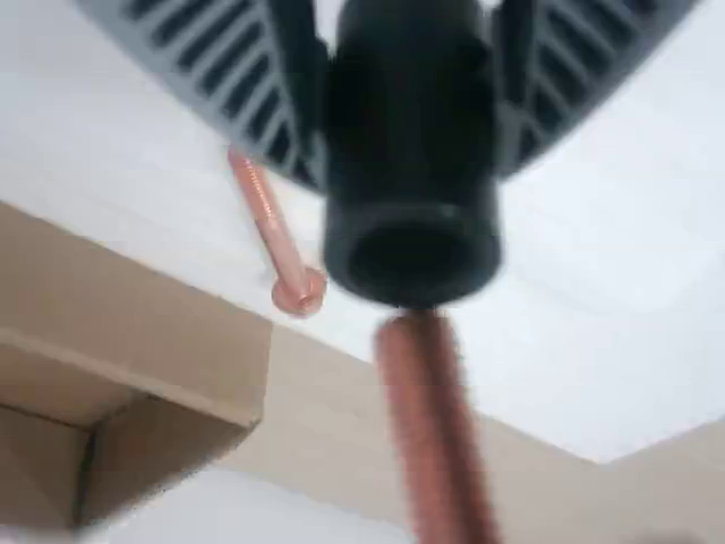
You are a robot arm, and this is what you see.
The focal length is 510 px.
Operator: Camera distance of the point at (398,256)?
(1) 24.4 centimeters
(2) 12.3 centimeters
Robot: 2
